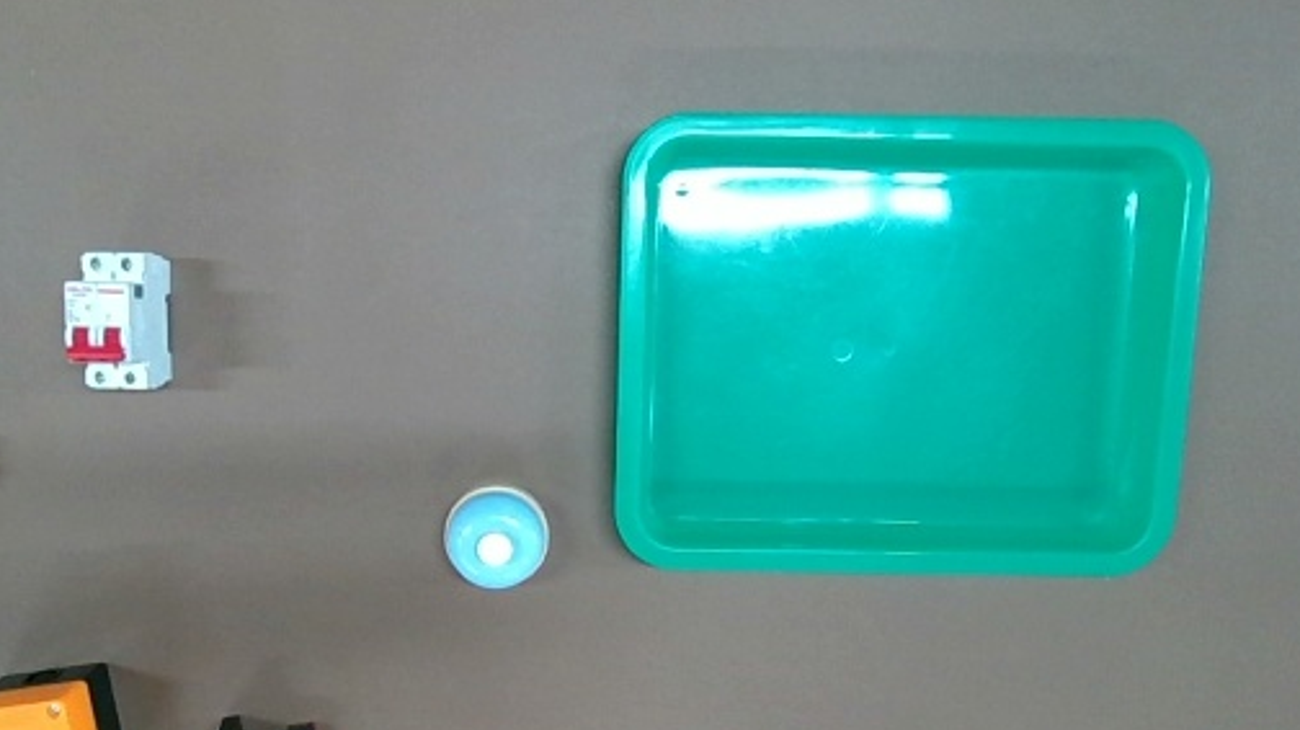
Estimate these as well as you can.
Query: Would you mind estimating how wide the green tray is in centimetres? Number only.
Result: 33.3
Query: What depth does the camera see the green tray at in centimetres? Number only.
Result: 60.6
